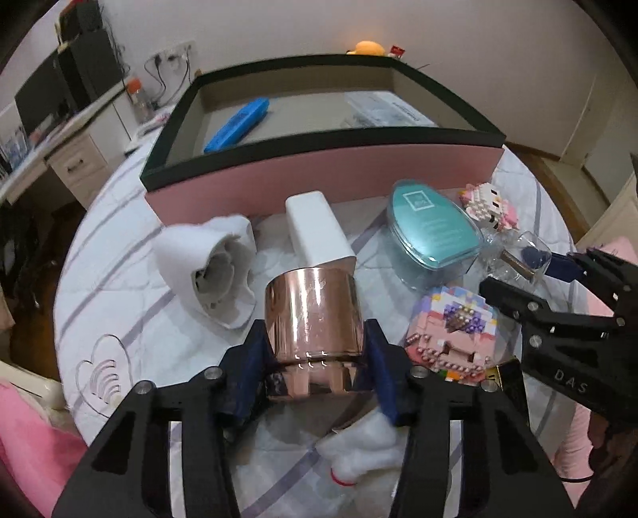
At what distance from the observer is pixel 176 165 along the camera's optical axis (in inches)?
4.77

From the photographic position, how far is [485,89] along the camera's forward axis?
1.060 m

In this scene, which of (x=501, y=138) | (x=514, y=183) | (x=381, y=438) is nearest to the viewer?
(x=381, y=438)

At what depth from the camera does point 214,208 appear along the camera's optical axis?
0.154 metres

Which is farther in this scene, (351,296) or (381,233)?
(381,233)

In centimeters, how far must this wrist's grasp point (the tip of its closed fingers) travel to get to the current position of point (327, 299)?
3.7

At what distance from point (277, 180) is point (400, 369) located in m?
0.126

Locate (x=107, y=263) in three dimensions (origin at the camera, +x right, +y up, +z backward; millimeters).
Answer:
(-172, -1, -153)

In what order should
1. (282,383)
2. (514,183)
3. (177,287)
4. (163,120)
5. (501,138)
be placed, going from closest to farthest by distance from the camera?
(282,383) → (177,287) → (501,138) → (514,183) → (163,120)

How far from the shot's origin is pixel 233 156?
127 mm

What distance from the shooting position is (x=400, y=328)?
0.423 ft

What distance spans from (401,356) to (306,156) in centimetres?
11.9

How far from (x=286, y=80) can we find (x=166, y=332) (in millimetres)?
330

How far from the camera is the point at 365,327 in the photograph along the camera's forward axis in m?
0.108

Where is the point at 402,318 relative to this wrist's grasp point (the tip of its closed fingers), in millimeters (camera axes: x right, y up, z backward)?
(52, 3, -1)

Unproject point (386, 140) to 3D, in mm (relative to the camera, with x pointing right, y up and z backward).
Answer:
(48, 78, -138)

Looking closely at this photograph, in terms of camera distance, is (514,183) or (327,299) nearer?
(327,299)

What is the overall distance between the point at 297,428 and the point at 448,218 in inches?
5.75

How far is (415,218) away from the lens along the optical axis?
13.4 centimetres

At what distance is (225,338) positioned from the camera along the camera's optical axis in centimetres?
12.7

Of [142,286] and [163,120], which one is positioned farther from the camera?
[163,120]

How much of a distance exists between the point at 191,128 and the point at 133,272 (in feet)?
0.521

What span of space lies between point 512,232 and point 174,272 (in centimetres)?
24.7

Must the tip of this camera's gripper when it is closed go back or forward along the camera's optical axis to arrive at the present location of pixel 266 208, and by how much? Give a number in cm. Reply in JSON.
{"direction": "forward", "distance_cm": 3.6}

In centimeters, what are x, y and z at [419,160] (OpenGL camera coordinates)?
(7.7, 7.3, -15.4)

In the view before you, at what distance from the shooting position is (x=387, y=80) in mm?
281

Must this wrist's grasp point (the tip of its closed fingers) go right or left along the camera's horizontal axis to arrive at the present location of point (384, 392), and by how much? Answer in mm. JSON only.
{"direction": "right", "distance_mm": 25}
